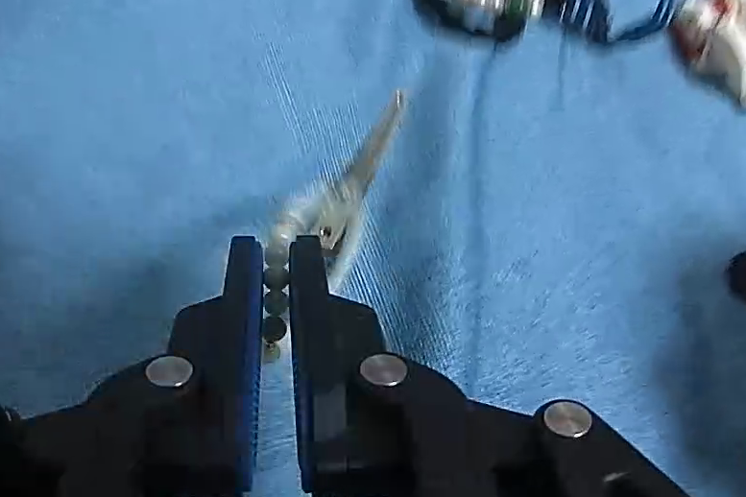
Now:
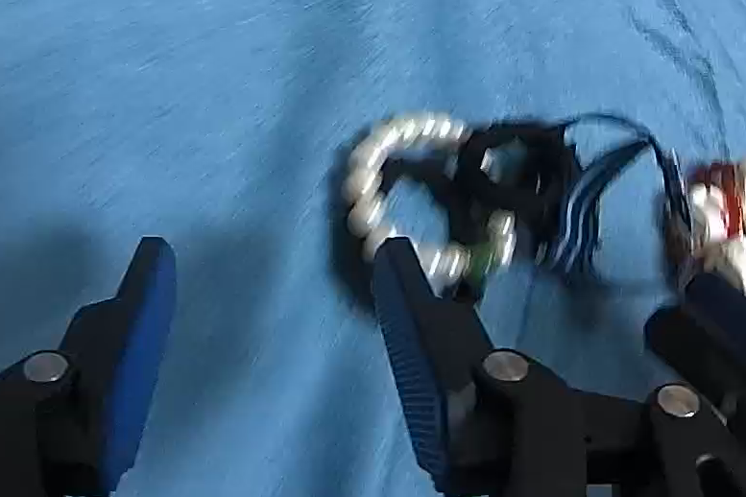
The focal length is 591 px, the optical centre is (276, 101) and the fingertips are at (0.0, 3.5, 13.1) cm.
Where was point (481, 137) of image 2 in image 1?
out of view
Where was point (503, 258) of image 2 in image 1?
[534, 9]
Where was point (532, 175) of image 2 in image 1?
out of view
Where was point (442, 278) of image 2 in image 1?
[488, 10]
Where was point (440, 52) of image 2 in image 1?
out of view
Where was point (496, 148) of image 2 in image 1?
out of view
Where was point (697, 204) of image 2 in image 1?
[692, 3]
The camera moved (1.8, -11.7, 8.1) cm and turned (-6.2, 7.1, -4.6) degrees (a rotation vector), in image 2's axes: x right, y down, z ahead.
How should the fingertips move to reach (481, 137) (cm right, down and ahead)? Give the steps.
Match in image 1: out of view, so can't triangulate
Depth by eye ~ 18.9 cm
Right of the camera ~ 6.8 cm
Down from the camera ~ 1.2 cm
From the fingertips = (right, down, depth) - fingertips = (6.8, 1.2, 18.9) - (0.0, 3.5, 13.1) = (6.8, -2.3, 5.8) cm
Would closing now pinch that exact spot? no
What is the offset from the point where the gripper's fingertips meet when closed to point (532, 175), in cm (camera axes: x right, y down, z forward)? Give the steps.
Match in image 1: out of view, so can't triangulate
Depth by eye ~ 19.7 cm
Right of the camera ~ 9.2 cm
Down from the camera ~ 2.7 cm
From the fingertips = (right, down, depth) - fingertips = (9.2, 2.7, 19.7) - (0.0, 3.5, 13.1) = (9.2, -0.8, 6.6) cm
Would closing now pinch that exact spot? no
